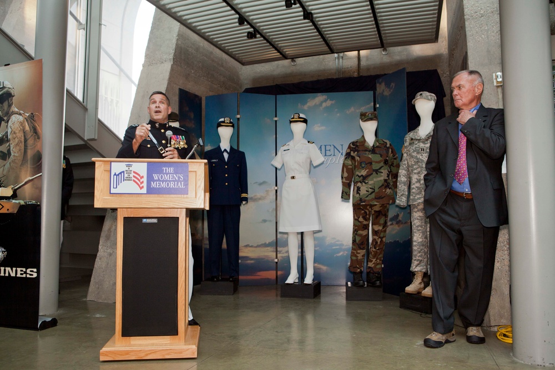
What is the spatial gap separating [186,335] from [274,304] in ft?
5.45

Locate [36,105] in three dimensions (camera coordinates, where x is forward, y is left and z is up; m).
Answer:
(3.45, 1.94, 0.64)

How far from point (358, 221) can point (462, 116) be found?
215 cm

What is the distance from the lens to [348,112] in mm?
5727

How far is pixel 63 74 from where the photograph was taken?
385cm

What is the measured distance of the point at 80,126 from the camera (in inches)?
209

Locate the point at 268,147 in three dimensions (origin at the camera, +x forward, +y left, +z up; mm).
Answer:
(5711, 122, 495)

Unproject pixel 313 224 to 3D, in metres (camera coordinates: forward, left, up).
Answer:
(4.87, -0.41, -0.45)

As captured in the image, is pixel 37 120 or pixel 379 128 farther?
pixel 379 128

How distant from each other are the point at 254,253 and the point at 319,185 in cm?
127

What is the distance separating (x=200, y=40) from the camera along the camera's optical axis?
689 cm

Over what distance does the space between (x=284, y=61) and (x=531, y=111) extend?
20.5ft

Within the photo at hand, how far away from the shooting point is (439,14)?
591 centimetres

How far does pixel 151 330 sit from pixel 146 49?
487cm

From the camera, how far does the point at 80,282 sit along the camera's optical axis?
19.1 ft

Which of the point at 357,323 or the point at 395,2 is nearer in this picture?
the point at 357,323

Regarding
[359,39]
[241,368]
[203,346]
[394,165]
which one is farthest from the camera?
[359,39]

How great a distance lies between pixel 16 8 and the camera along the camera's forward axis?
15.9 feet

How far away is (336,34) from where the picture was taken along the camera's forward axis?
657 cm

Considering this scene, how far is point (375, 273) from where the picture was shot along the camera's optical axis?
464 cm

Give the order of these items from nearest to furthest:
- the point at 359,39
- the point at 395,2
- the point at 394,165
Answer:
the point at 394,165 → the point at 395,2 → the point at 359,39

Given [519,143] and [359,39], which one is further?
[359,39]

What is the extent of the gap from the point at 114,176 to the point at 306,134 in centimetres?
357
